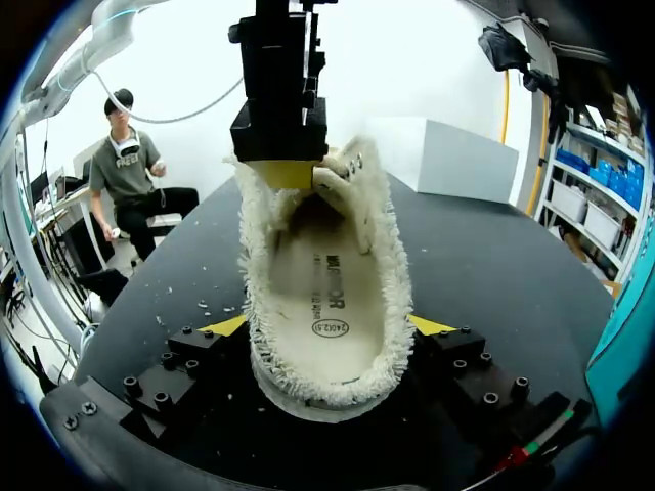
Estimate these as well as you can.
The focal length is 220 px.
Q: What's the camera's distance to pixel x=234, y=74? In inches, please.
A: Around 40.8 inches.
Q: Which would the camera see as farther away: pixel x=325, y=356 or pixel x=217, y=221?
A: Probably pixel x=217, y=221.
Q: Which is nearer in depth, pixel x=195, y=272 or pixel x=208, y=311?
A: Pixel x=208, y=311.
